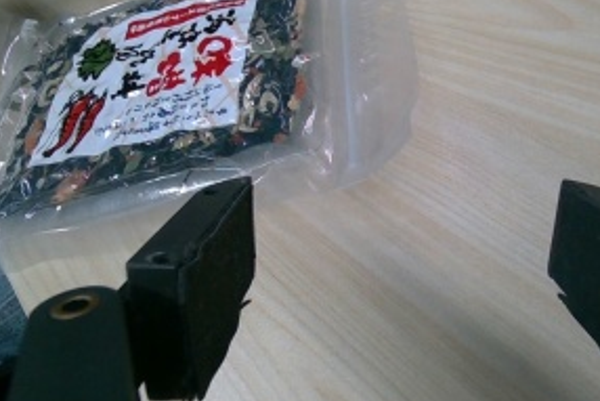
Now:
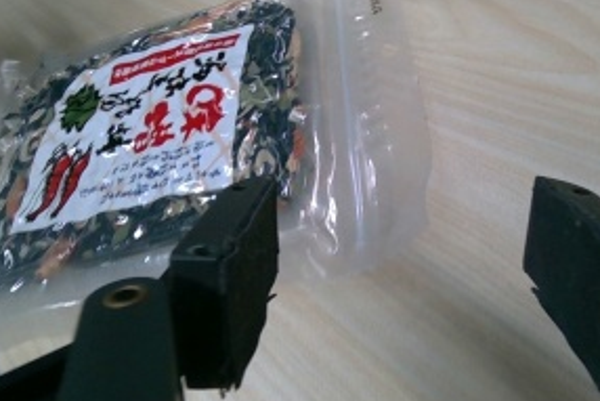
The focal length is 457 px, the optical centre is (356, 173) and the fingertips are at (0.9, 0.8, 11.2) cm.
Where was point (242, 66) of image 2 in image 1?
[250, 21]
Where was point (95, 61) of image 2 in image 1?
[112, 19]
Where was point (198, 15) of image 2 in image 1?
out of view
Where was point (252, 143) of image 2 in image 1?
[257, 86]
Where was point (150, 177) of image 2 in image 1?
[161, 116]
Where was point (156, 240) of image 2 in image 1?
[166, 167]
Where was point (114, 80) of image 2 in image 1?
[129, 35]
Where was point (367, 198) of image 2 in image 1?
[359, 129]
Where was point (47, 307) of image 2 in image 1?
[60, 230]
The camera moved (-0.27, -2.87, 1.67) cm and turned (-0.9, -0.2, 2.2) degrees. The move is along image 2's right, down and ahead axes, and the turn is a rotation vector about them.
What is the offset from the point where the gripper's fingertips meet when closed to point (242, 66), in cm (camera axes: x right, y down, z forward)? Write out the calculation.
Match in image 1: (250, 21)
Lens distortion: small
With the camera's turn undone = (250, 21) rotated by (0.9, 0.2, -2.2) degrees = (245, 17)
Disparity in y = 17 − 66 = -49 px
Pixels from centre = 17 − 173 = -156 px
Depth = (focal length × move down − pixels from centre × move ahead) ÷ disparity = (457 × (-2.87) − (-156) × 1.67) ÷ (-49) = (-1311.59 − (-260.52)) ÷ (-49) = -1051.07 ÷ (-49) = 21.5 cm
Right of the camera = (x − centre x) × depth ÷ focal length = (242 − 356) × 21.5 ÷ 457 = -5.4 cm
Down from the camera = (y − centre y) × depth ÷ focal length = (66 − 173) × 21.5 ÷ 457 = -5.0 cm
From the fingertips = (right, down, depth) − fingertips = (-5.4, -5.0, 21.5) − (0.9, 0.8, 11.2) = (-6.3, -5.8, 10.3) cm
Would closing now pinch that exact spot? no
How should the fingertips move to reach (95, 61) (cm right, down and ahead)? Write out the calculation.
Match in image 1: (112, 19)
Lens distortion: small
With the camera's turn undone = (112, 19) rotated by (0.9, 0.2, -2.2) degrees = (107, 21)
Disparity in y = 21 − 61 = -40 px
Pixels from centre = 21 − 173 = -152 px
Depth = (focal length × move down − pixels from centre × move ahead) ÷ disparity = (457 × (-2.87) − (-152) × 1.67) ÷ (-40) = (-1311.59 − (-253.84)) ÷ (-40) = -1057.75 ÷ (-40) = 26.4 cm
Right of the camera ≈ -15.2 cm
Down from the camera ≈ -6.5 cm
From the fingertips = (right, down, depth) − fingertips = (-15.2, -6.5, 26.4) − (0.9, 0.8, 11.2) = (-16.1, -7.3, 15.2) cm
Would closing now pinch that exact spot? no
